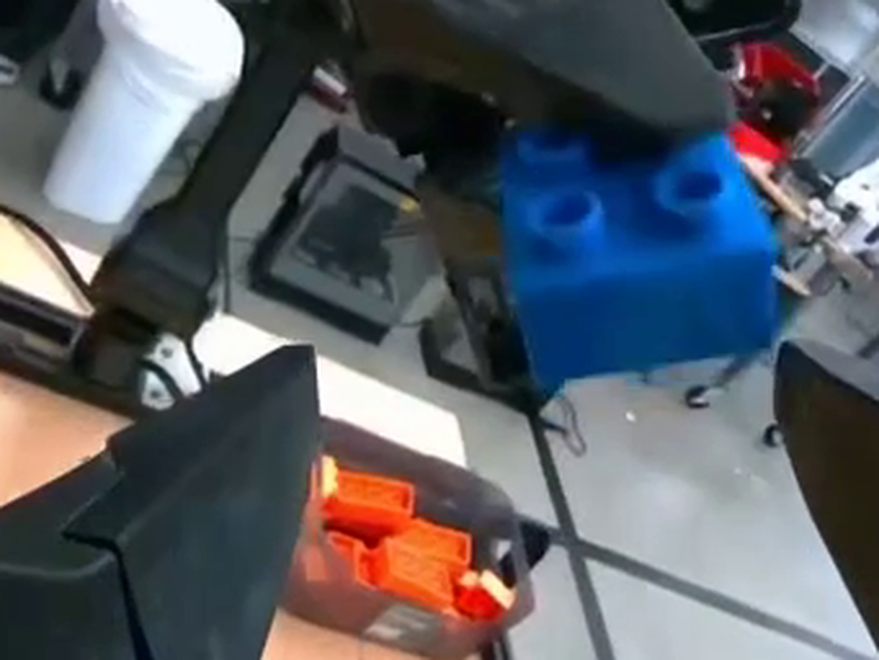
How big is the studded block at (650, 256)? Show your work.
Actual size ≈ 3.4 cm
Opposite edges: (503, 263), (776, 251)
Apparent size = √((776 - 503)² + (263 - 251)²) = 273 px
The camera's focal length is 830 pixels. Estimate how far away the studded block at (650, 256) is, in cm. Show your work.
Distance = focal length × actual size / apparent size = 830 × 3.4 / 273 = 10.3 cm
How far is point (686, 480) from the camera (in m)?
3.23
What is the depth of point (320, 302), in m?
2.60
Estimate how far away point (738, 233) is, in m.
0.10
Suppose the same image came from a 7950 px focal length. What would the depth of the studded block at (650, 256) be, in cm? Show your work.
Distance = focal length × actual size / apparent size = 7950 × 3.4 / 273 = 99.0 cm
